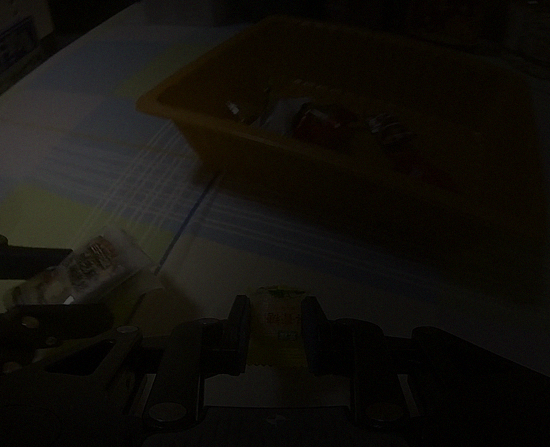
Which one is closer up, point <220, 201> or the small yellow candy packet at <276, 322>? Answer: small yellow candy packet at <276, 322>
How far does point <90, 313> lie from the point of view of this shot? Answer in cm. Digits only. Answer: 14.8
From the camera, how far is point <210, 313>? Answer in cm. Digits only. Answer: 20.2
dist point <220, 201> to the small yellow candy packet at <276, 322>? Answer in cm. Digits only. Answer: 14.6
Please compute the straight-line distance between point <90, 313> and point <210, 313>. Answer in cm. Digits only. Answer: 7.2
